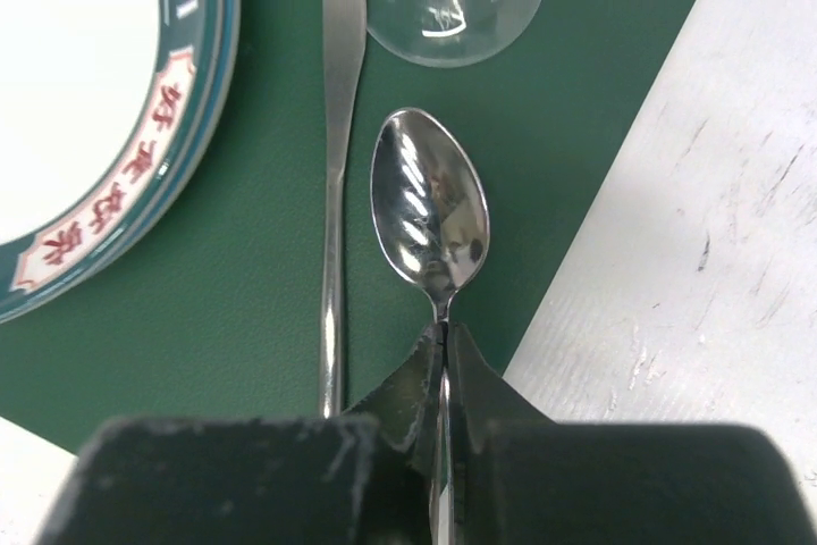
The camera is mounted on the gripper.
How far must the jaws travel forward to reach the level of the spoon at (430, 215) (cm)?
~2.2 cm

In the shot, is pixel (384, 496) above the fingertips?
no

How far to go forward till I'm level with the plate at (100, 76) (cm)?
~7.8 cm

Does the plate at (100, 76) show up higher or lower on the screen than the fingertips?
higher

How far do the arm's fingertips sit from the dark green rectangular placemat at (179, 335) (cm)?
~9.9 cm

